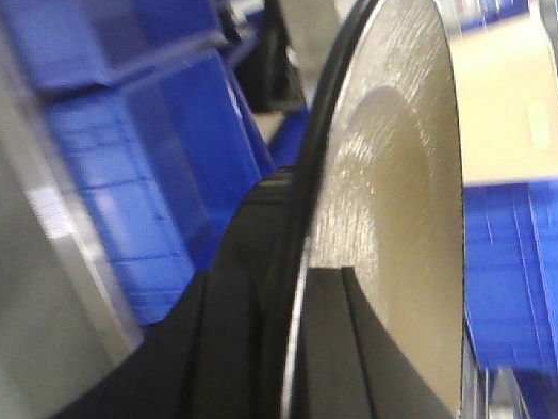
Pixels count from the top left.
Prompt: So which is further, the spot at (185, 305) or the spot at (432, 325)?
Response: the spot at (432, 325)

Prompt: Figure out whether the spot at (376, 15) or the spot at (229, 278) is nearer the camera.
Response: the spot at (229, 278)

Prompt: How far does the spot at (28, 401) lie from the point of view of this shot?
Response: approx. 112.7 cm

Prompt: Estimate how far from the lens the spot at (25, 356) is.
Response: approx. 112.9 cm

